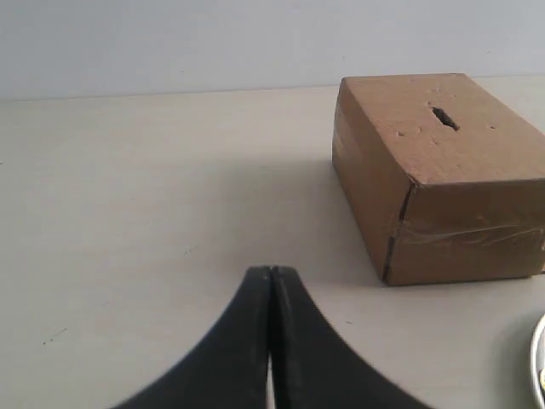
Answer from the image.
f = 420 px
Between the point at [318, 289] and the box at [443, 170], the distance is 12.9 centimetres.
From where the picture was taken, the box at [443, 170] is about 26.7 centimetres away.
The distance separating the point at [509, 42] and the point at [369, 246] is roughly 51.1 centimetres.
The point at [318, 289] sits 32.4 centimetres from the camera.
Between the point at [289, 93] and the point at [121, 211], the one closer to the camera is the point at [121, 211].
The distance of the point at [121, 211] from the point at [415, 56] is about 50.2 centimetres.
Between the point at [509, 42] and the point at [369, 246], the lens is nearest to the point at [369, 246].
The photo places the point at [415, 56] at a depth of 65.7 centimetres.
